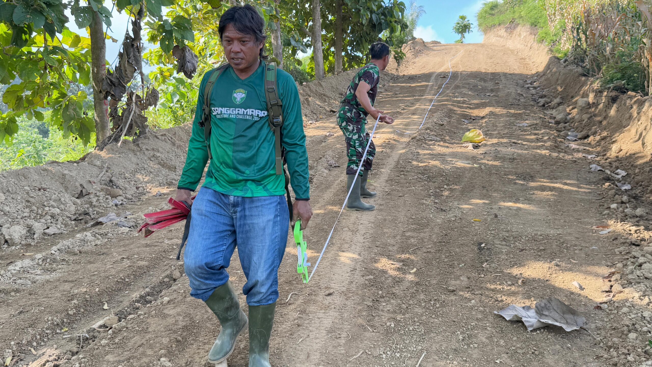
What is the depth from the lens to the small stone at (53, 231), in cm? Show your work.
Opposite edges: (43, 233), (60, 229)
Real size parallel to the image plane ≈ 19.0 cm
Size in pixels = √((60 − 43)² + (233 − 229)²) = 17 px
Focal length ≈ 460 px
Distance = focal length × real size ÷ size in pixels = 460 × 19.0 ÷ 17 = 514.1 cm
